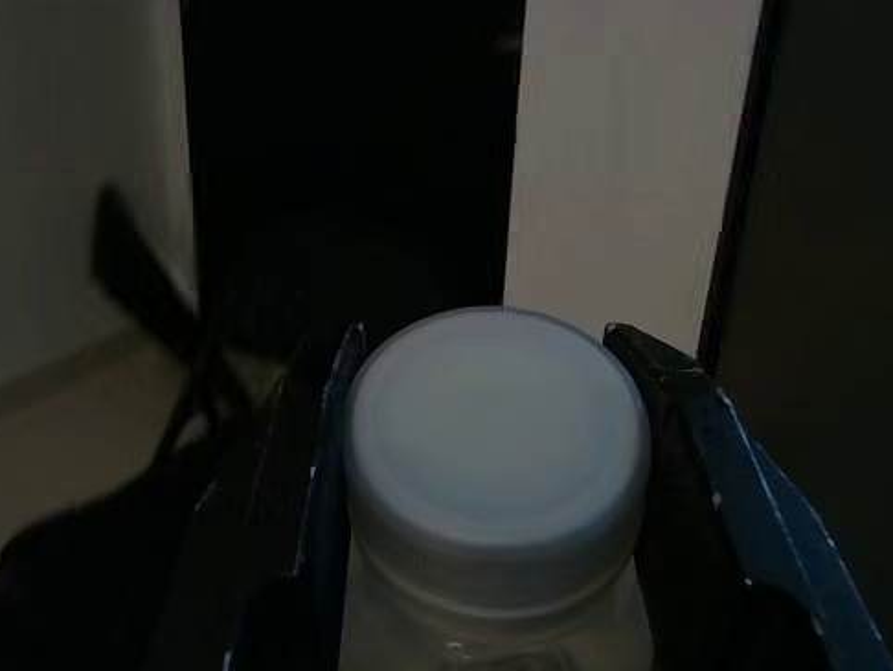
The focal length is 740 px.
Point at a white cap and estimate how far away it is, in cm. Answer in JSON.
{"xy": [498, 427], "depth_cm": 8.2}
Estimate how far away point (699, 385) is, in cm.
8.1
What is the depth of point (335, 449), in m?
0.08
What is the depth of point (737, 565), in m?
0.06
